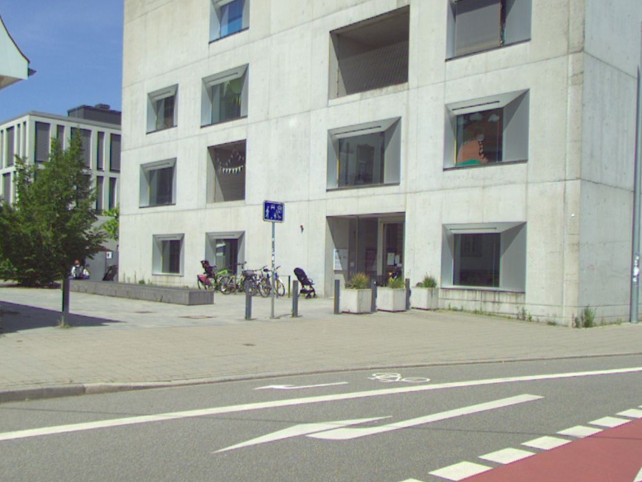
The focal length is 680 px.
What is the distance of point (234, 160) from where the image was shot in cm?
3153

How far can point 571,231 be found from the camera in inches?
754

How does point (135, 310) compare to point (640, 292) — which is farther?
point (640, 292)

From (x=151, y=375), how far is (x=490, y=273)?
54.4 feet

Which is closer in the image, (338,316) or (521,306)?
(338,316)

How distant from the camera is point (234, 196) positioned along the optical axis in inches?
1240

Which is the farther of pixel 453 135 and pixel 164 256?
pixel 164 256

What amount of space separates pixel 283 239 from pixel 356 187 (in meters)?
4.00

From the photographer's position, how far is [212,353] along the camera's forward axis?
10813 millimetres

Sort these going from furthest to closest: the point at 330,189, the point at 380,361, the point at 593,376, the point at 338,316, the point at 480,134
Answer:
1. the point at 330,189
2. the point at 480,134
3. the point at 338,316
4. the point at 380,361
5. the point at 593,376

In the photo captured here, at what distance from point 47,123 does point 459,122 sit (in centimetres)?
4206

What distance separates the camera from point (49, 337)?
11.2 m

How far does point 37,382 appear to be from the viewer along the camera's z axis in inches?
307

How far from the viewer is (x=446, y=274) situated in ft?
71.9

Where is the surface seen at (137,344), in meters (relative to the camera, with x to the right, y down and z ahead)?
(-3.06, 1.66, 11.08)

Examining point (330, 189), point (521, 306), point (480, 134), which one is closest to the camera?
point (521, 306)

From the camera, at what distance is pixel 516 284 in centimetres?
2033

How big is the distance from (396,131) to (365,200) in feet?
8.04

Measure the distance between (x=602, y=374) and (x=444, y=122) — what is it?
1256 centimetres

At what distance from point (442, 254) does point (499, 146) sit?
5.78m

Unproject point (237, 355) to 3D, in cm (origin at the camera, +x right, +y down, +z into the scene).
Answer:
(-134, 176, 1078)

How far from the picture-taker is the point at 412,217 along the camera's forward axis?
22613 mm

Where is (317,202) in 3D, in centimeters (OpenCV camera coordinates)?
(-19, -135, 2546)
